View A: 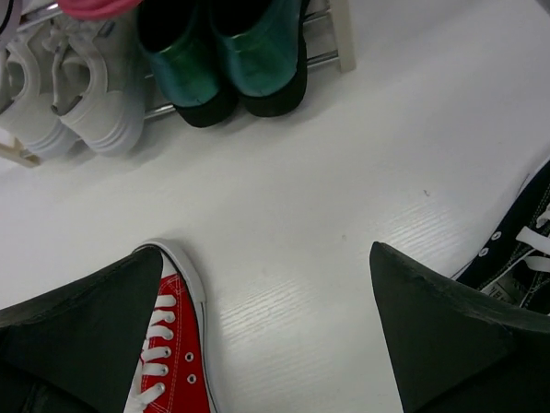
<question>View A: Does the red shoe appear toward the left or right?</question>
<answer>left</answer>
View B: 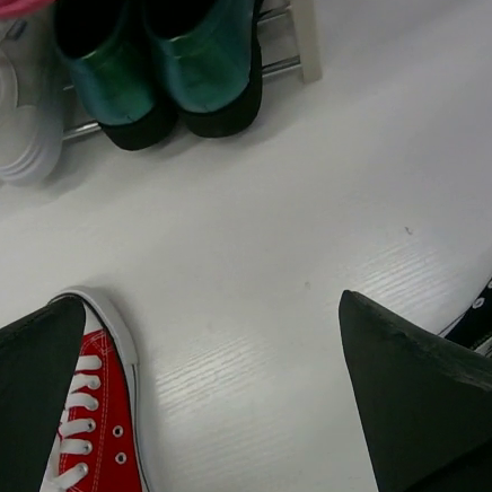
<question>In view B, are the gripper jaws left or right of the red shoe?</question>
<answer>right</answer>
